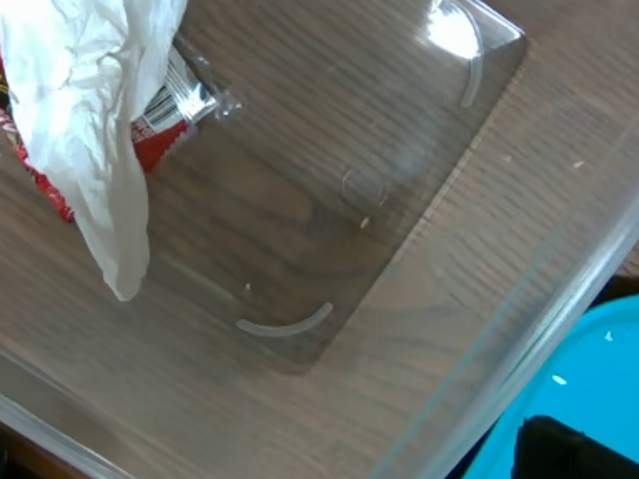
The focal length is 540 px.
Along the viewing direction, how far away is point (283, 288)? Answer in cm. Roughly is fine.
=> 22 cm.
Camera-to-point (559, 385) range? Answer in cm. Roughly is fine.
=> 23 cm.
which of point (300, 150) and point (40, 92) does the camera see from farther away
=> Point (300, 150).
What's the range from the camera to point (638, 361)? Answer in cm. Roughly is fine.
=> 23 cm.
